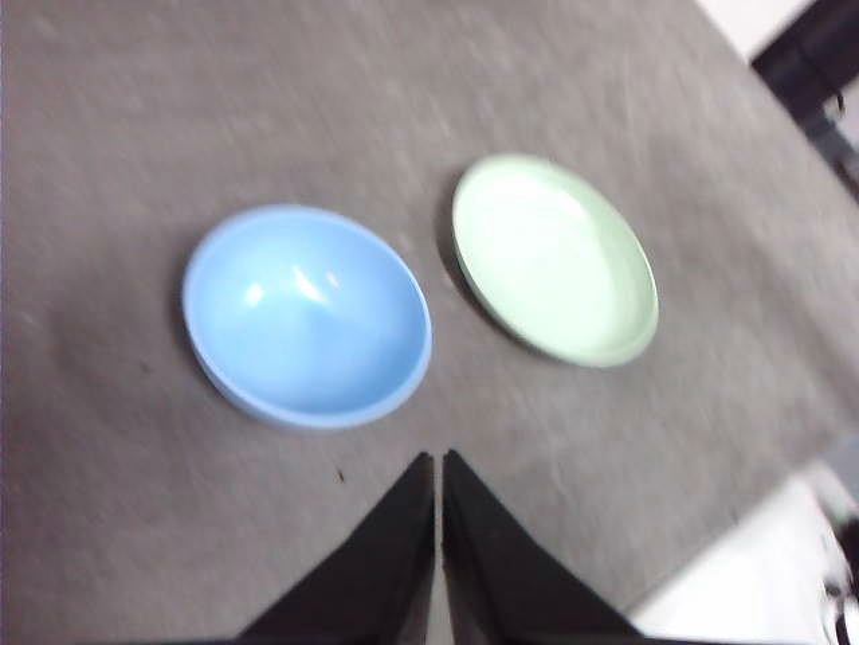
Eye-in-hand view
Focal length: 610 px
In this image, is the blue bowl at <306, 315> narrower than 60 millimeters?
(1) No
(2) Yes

1

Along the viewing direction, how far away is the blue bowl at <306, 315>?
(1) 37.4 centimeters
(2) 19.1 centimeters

1

